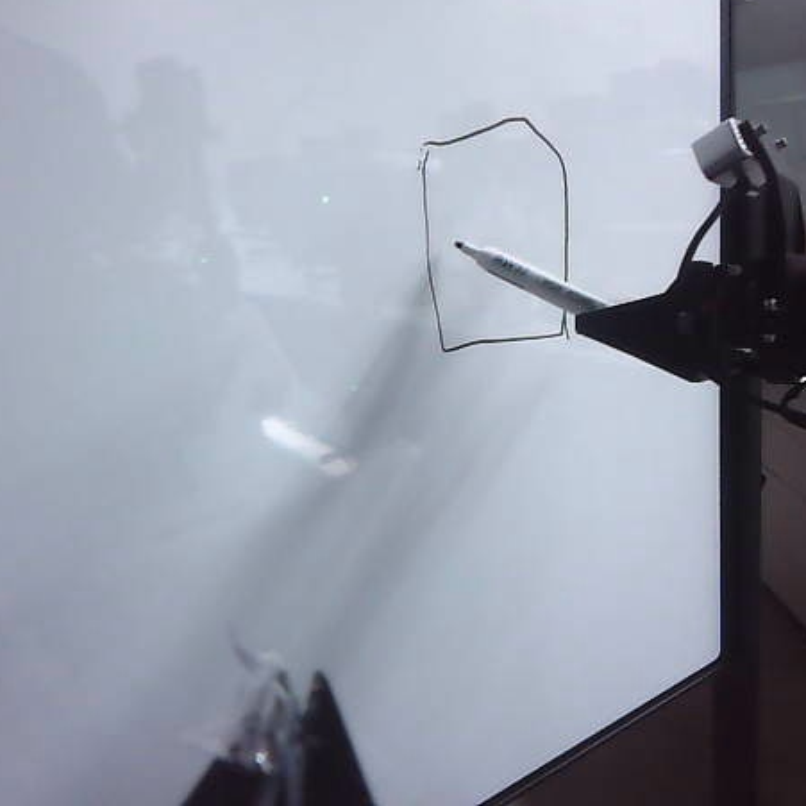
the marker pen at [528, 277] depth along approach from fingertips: 39.5 cm.
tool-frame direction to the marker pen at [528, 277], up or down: Down.
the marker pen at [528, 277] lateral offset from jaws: Right: 9.8 cm.
